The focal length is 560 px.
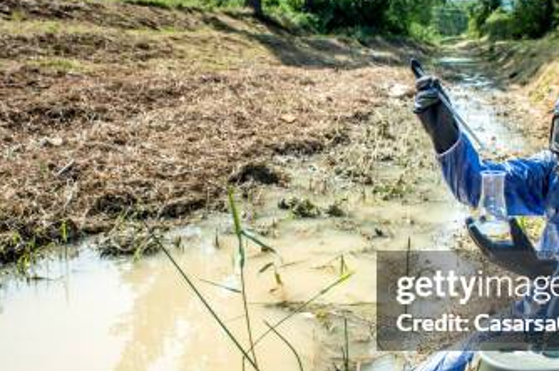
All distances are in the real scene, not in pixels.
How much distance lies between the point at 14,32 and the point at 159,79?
288cm

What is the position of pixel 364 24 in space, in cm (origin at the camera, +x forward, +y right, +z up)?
(2713, 409, 780)

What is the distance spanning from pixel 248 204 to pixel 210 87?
4.40 meters

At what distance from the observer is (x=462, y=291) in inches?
153

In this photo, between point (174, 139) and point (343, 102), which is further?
point (343, 102)

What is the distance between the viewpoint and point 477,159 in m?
2.68

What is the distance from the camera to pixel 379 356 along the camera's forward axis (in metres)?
3.06

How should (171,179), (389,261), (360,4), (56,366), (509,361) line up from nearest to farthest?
(509,361) → (56,366) → (389,261) → (171,179) → (360,4)

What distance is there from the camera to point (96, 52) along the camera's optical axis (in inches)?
397

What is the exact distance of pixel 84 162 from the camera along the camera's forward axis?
5.32 m

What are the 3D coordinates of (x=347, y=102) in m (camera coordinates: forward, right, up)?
(9.79, 1.18, 1.44)

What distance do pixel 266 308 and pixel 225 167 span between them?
2585 mm

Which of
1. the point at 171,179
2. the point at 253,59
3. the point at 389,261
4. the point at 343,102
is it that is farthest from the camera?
the point at 253,59

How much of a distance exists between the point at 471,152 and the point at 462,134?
10cm

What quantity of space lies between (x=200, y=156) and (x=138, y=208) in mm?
1410

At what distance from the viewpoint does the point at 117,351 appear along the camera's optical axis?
122 inches

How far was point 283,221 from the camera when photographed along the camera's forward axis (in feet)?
16.1

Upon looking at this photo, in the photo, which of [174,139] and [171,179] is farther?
[174,139]

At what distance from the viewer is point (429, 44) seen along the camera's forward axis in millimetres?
33475

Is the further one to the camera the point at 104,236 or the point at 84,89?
the point at 84,89

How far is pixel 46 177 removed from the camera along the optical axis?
4941 mm

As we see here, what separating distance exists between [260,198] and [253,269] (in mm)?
1410

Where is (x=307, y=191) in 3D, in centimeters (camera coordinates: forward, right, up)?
(569, 28, -6)
